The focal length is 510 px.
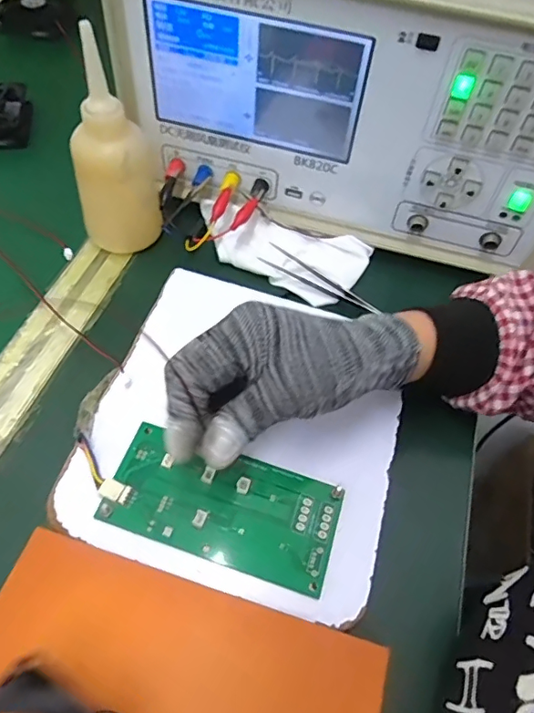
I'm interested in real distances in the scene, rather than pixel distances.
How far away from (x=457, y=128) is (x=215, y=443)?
10.52 inches

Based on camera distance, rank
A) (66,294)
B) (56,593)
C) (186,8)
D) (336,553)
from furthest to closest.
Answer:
(66,294) → (186,8) → (336,553) → (56,593)

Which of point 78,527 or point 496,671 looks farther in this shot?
point 78,527

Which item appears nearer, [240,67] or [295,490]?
[295,490]

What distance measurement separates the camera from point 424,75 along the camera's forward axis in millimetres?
329

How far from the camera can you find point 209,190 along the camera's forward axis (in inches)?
17.72

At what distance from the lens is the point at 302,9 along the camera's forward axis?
32.2 cm

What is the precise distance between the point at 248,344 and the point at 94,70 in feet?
0.742

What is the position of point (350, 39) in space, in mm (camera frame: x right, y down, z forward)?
(53, -203, 328)

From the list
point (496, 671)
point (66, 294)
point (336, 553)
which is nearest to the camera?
point (496, 671)

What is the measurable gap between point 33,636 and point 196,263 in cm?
29.0

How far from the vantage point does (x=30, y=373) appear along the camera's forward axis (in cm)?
36.6

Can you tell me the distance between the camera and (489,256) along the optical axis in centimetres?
42.1

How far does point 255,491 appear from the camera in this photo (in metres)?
0.308

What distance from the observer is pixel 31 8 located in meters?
0.635

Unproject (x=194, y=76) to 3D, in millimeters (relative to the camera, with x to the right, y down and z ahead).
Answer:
(-53, -206, 376)

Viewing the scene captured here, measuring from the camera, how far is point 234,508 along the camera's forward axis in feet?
0.990

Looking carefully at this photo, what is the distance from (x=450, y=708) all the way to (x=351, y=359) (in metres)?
0.169

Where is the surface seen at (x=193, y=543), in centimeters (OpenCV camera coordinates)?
(-4.2, 10.7, 29.1)

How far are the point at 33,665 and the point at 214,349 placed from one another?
15.0cm

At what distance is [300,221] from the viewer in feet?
1.467

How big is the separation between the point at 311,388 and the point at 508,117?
0.226 metres

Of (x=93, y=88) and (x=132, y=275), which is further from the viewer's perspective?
(x=132, y=275)
